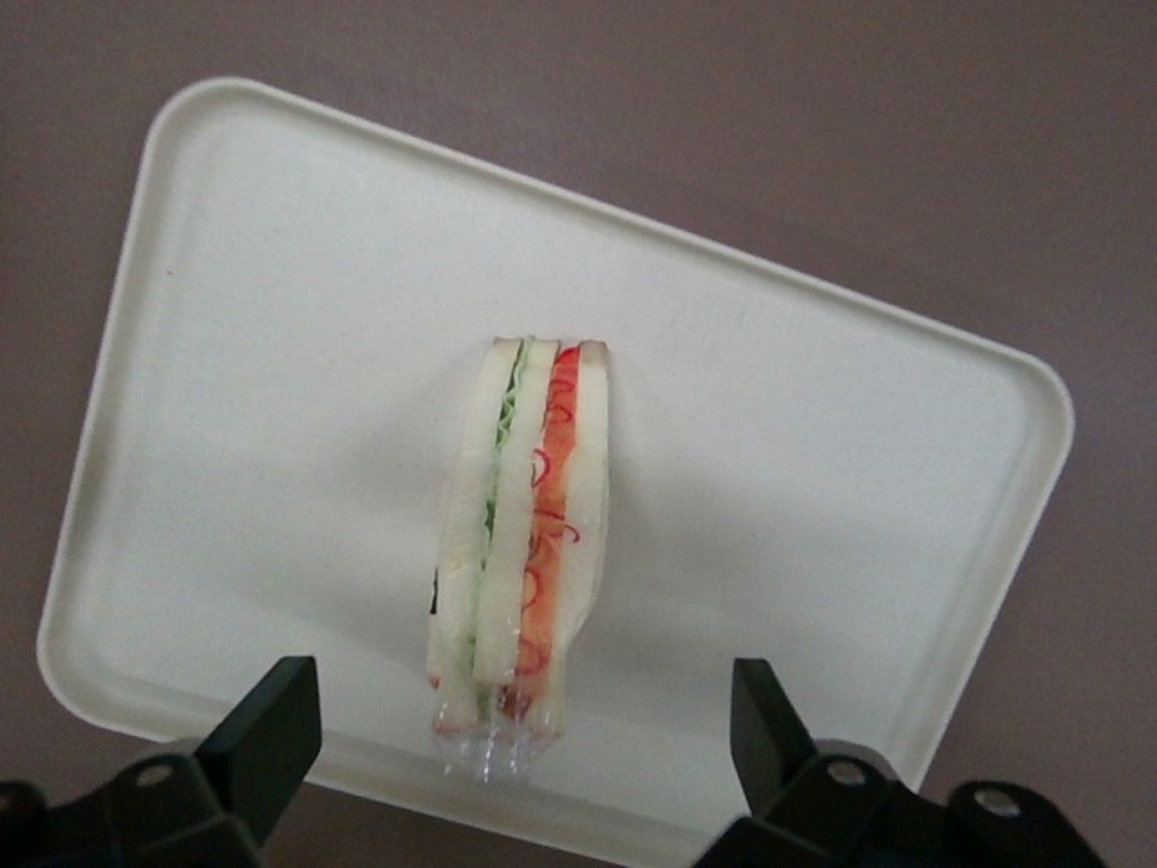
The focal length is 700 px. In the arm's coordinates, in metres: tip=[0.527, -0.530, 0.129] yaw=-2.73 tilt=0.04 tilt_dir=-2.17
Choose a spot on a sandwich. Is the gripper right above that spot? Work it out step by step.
Sandwich: pixel (523, 541)
Going straight down, the gripper lands at: (537, 597)
Gap right in the image ≈ -0.005 m
Gap up in the image ≈ 0.014 m
Image right, in the arm's axes = (cos(yaw), sin(yaw)) = (cos(-2.73), sin(-2.73)) = (-0.916, -0.400)
Image up, in the arm's axes = (-sin(yaw), cos(yaw)) = (0.400, -0.916)
Move = gap right × image right + gap up × image up = -0.005 × (-0.916, -0.400) + 0.014 × (0.400, -0.916) = (0.010, -0.011) m
Target = tip + move = (0.527, -0.530) + (0.010, -0.011) = (0.537, -0.541) m
Length of the move = √(0.010² + (-0.011)²) = 0.015 m
Lined up (within 0.02 m)? 0.015 < 0.02, so yes
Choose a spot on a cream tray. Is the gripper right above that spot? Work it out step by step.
Cream tray: pixel (273, 362)
Going straight down, the gripper lands at: (537, 597)
Gap right in the image ≈ -0.107 m
Gap up in the image ≈ 0.068 m
Image right, in the arm's axes = (cos(yaw), sin(yaw)) = (cos(-2.73), sin(-2.73)) = (-0.916, -0.400)
Image up, in the arm's axes = (-sin(yaw), cos(yaw)) = (0.400, -0.916)
Move = gap right × image right + gap up × image up = -0.107 × (-0.916, -0.400) + 0.068 × (0.400, -0.916) = (0.125, -0.019) m
Target = tip + move = (0.527, -0.530) + (0.125, -0.019) = (0.652, -0.549) m
Length of the move = √(0.125² + (-0.019)²) = 0.126 m
Lined up (within 0.02 m)? 0.126 ≥ 0.02, so no
